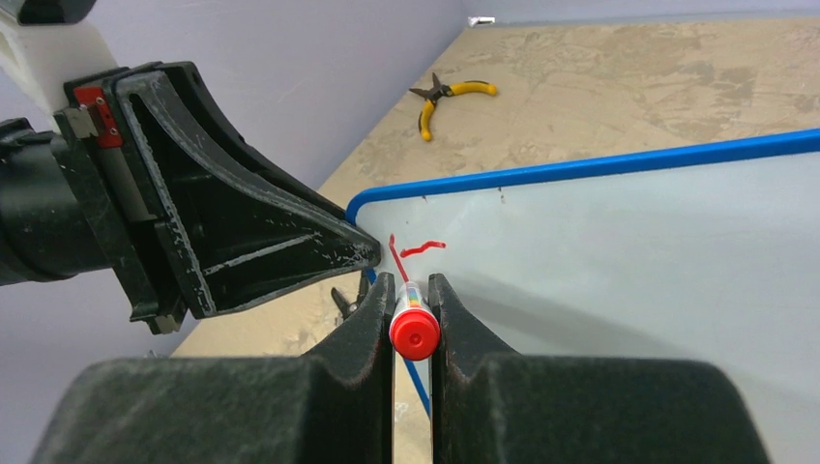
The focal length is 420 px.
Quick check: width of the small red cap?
0.4 inches.

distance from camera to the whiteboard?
5.9 inches.

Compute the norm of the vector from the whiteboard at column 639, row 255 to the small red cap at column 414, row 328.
3.9 inches.

